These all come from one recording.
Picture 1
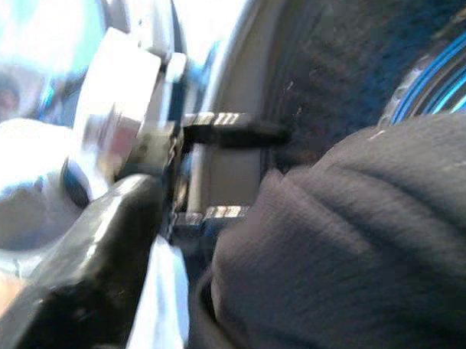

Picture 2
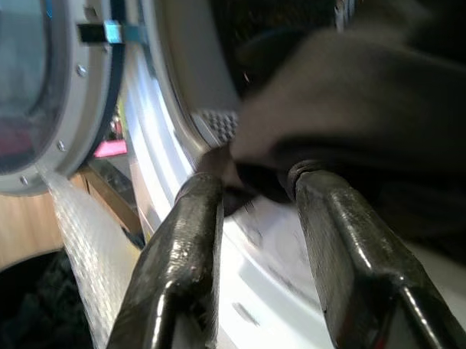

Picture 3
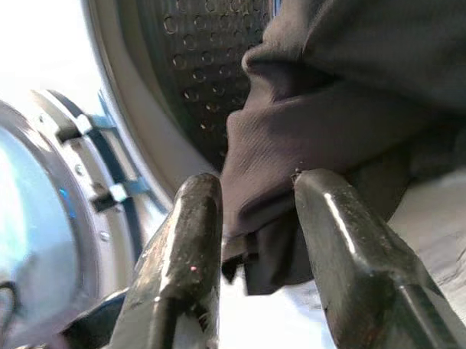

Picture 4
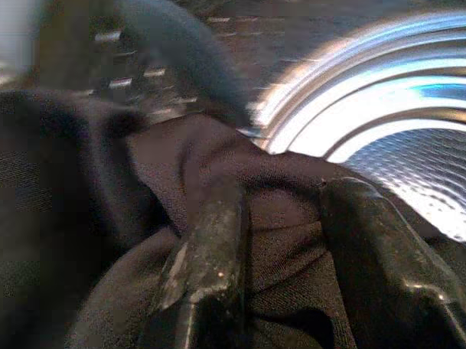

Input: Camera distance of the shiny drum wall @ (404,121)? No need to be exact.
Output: 456 millimeters.
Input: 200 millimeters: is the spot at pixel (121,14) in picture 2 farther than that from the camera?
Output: Yes.
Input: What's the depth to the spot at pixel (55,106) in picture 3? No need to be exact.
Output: 317 millimeters.
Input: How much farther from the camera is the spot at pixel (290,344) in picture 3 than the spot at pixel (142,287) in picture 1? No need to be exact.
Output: 146 millimeters.
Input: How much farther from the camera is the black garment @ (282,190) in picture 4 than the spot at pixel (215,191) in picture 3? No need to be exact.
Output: 24 millimeters.
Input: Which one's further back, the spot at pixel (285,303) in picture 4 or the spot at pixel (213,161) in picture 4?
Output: The spot at pixel (213,161) in picture 4.
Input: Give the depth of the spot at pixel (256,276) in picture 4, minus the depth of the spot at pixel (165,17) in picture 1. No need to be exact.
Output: -193 millimeters.
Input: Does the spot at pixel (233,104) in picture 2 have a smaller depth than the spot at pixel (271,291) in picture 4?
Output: No.
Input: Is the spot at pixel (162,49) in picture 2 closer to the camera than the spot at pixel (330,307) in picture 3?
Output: No.
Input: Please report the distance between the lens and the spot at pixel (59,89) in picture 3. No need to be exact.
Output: 321 millimeters.
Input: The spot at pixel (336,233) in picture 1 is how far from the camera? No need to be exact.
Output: 65 millimeters.
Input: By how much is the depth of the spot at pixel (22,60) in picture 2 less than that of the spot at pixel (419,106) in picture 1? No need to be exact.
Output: 213 millimeters.
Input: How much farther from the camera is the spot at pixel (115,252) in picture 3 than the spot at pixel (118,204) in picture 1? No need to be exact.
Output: 242 millimeters.
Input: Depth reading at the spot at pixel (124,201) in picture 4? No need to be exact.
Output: 105 millimeters.
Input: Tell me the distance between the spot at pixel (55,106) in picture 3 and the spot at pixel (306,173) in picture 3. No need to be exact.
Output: 314 millimeters.
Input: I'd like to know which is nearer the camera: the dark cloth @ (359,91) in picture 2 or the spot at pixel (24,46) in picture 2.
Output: The dark cloth @ (359,91) in picture 2.
